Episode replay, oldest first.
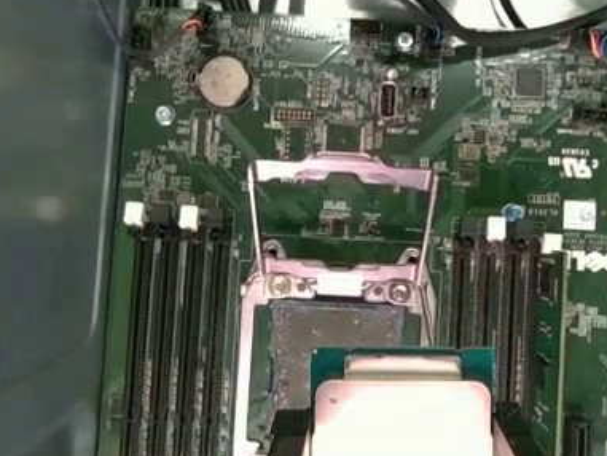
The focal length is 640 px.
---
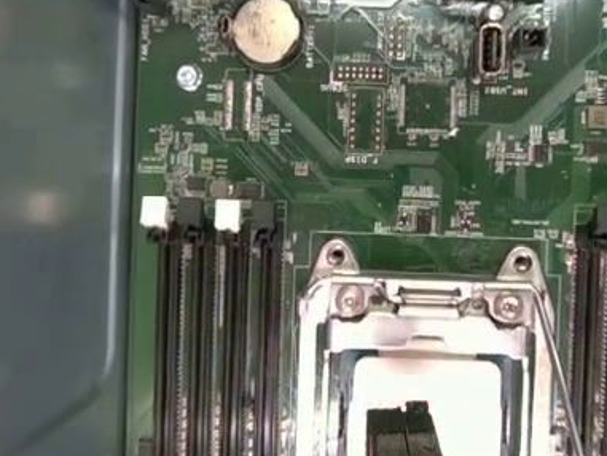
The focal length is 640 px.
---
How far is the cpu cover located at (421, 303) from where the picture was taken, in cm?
About 18.4 cm
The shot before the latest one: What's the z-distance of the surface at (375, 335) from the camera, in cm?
About 24.8 cm
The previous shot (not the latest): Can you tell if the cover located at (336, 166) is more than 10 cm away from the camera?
Yep
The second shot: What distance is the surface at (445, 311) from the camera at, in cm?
About 18.3 cm
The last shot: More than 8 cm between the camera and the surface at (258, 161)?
Yep
